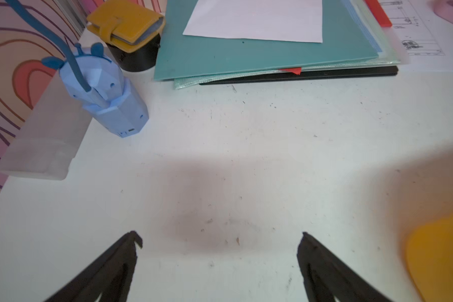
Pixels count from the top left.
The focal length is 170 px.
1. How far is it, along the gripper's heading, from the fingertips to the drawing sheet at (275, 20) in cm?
26.2
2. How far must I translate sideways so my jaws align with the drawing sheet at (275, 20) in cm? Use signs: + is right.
+9.4
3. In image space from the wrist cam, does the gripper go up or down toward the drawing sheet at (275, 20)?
up
